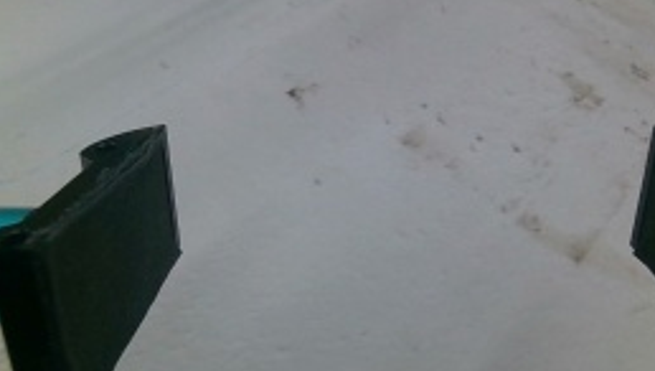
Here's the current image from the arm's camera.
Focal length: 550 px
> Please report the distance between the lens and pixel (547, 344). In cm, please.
The depth is 16.0 centimetres.
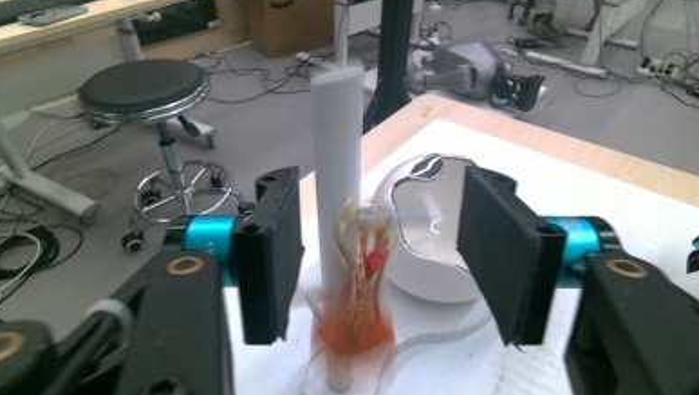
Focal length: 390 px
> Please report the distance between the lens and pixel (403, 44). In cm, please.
The depth is 136.2 centimetres.
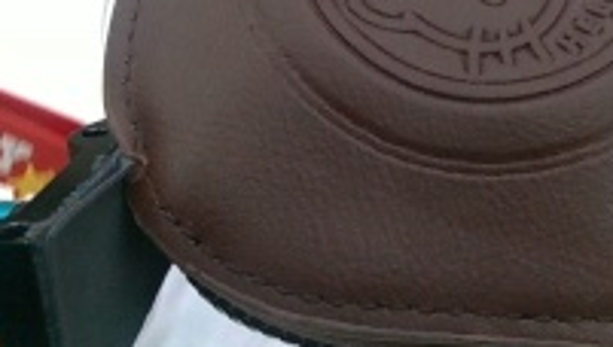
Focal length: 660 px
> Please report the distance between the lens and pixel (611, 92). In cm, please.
The depth is 7.1 centimetres.
